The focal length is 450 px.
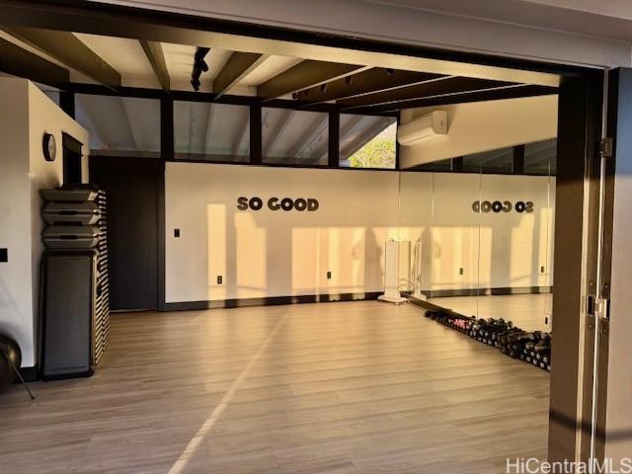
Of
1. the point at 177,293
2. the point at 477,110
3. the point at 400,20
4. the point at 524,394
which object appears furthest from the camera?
the point at 177,293

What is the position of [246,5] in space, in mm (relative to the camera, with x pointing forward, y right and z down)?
(1457, -228, -757)

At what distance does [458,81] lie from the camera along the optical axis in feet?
13.8

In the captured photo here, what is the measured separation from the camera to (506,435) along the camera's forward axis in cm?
288

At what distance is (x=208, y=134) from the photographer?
6641 millimetres

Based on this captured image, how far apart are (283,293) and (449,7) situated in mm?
5772

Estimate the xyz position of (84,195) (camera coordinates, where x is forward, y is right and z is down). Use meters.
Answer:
(3.90, -2.03, -0.37)

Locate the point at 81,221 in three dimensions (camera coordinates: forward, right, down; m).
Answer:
(3.93, -2.07, -0.14)

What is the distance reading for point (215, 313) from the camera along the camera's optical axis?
635 centimetres

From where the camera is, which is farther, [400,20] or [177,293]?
[177,293]

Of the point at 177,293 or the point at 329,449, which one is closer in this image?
the point at 329,449

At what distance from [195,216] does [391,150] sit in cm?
339

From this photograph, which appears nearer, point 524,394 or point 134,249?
point 524,394

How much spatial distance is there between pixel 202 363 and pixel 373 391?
1659 millimetres

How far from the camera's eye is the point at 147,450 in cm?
267

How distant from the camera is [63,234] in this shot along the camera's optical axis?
389 cm

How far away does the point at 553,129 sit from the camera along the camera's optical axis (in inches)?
171

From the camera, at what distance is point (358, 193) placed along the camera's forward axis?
7.28m

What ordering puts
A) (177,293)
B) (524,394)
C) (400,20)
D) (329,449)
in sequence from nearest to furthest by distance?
1. (400,20)
2. (329,449)
3. (524,394)
4. (177,293)

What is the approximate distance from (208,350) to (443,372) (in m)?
2.35

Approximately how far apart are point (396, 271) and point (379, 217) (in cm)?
93

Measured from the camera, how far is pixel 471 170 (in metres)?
6.01

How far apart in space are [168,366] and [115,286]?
2.71 meters
